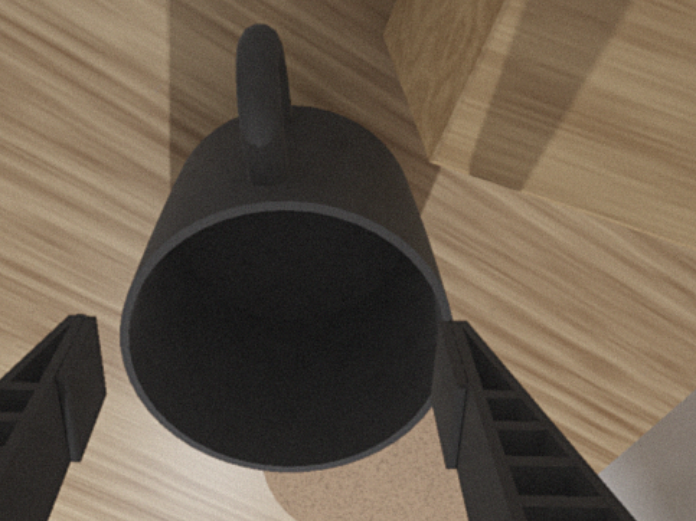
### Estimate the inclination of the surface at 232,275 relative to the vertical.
90 degrees

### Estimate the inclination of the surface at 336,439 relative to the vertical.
0 degrees

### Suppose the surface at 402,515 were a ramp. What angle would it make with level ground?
0 degrees

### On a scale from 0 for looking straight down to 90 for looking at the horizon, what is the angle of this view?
30 degrees

